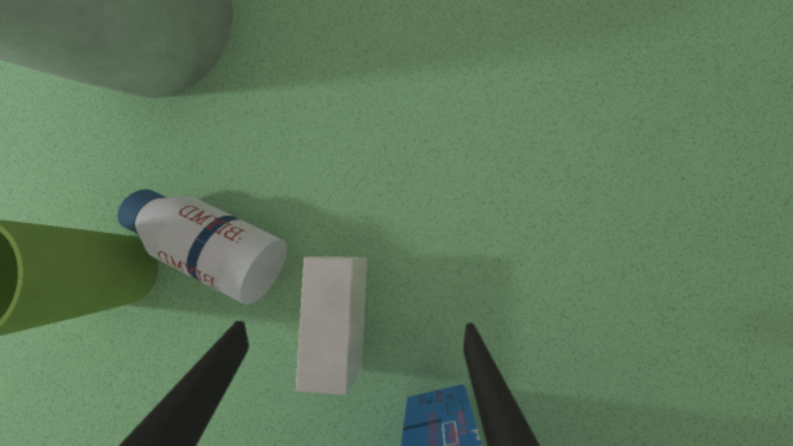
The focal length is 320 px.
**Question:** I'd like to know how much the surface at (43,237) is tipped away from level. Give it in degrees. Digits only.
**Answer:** 86

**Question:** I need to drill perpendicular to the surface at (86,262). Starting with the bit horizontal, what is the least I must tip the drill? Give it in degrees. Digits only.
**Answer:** 3

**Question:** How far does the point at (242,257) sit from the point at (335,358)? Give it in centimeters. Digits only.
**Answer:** 8

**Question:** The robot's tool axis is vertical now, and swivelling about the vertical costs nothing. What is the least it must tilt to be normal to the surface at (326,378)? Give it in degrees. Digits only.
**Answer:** 0

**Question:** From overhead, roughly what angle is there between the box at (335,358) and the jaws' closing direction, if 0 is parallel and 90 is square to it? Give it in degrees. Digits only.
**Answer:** 89

